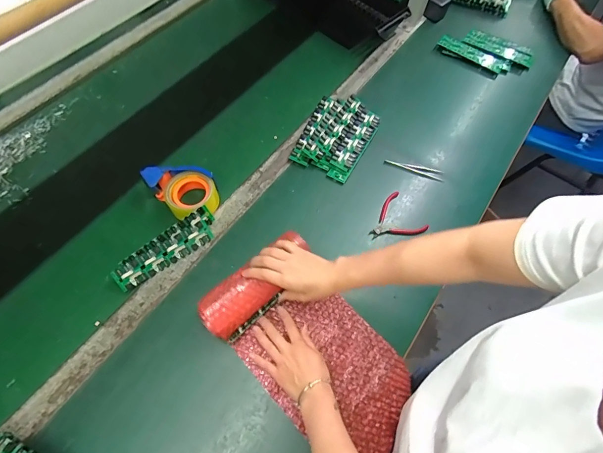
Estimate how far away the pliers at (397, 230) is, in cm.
69.8
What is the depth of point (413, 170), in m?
0.754
